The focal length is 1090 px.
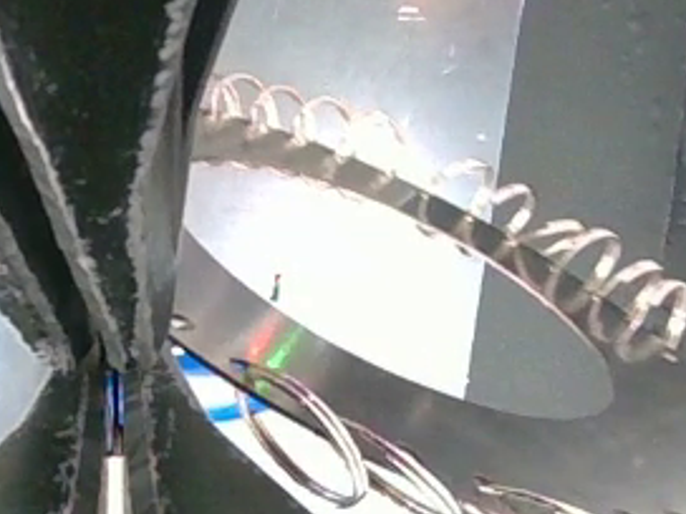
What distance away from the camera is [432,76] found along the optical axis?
1.527ft

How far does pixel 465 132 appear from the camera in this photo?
456mm

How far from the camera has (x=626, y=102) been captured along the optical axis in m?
0.420

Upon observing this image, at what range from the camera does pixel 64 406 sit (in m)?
0.111

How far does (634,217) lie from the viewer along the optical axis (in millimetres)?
416

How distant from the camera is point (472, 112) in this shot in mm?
455

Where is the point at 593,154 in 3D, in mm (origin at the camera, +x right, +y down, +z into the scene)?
(89, -38, 426)

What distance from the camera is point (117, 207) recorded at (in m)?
0.088

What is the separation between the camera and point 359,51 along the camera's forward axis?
1.594 ft

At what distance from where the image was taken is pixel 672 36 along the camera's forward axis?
1.353ft
